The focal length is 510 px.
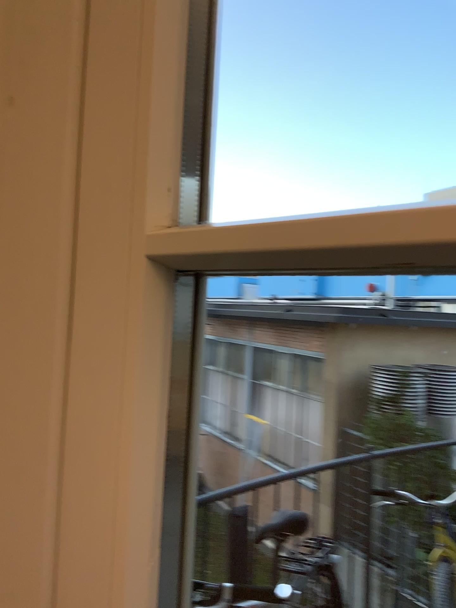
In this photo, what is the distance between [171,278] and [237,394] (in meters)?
0.50

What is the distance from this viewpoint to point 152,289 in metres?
0.36

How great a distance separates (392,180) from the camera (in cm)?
138

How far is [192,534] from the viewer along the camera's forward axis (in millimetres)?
402

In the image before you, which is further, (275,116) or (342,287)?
(342,287)

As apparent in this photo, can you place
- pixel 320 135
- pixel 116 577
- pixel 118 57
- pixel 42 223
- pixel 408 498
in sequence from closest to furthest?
pixel 116 577 → pixel 118 57 → pixel 42 223 → pixel 320 135 → pixel 408 498

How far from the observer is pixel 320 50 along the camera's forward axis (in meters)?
1.04

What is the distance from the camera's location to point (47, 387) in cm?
41

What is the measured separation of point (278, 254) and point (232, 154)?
0.58 m

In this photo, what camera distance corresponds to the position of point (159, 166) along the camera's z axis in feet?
1.18

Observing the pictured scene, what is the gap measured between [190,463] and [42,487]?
12cm

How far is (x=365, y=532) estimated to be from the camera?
4.18 ft

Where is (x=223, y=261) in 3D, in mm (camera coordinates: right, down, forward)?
(-2, -22, 312)

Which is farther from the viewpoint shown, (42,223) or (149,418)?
(42,223)

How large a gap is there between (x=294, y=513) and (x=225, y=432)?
0.30 metres

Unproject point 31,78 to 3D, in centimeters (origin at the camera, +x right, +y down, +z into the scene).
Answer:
(-18, -20, 45)

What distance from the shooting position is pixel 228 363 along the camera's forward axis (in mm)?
810

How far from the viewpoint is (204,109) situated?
40 cm

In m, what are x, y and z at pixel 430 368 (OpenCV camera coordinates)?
(0.61, 0.21, 1.52)

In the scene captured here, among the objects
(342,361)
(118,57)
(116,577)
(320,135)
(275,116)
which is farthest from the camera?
(342,361)

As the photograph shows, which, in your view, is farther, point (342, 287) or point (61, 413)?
point (342, 287)

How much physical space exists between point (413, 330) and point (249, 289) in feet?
2.55

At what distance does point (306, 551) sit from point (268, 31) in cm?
103
